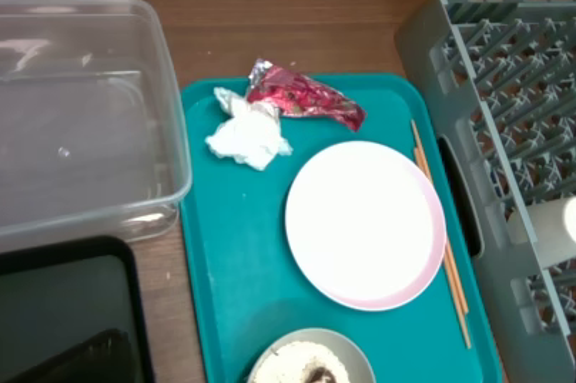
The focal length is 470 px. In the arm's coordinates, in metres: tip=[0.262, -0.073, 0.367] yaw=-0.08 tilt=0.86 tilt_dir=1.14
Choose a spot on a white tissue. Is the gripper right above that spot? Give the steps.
White tissue: pixel (247, 140)
Going straight down, the gripper lands at: (207, 351)
Gap right in the image ~ 0.015 m
Gap up in the image ~ 0.204 m
Image right, in the arm's axes = (cos(yaw), sin(yaw)) = (cos(-0.08), sin(-0.08)) = (0.997, -0.080)
Image up, in the arm's axes = (-sin(yaw), cos(yaw)) = (0.080, 0.997)
Move = gap right * image right + gap up * image up = 0.015 * (0.997, -0.080) + 0.204 * (0.080, 0.997) = (0.031, 0.202) m
New position = tip + move = (0.262, -0.073) + (0.031, 0.202) = (0.293, 0.129) m
Distance to move = sqrt(0.031**2 + 0.202**2) = 0.204 m
Lined up (within 0.02 m)? 0.204 >= 0.02, so no
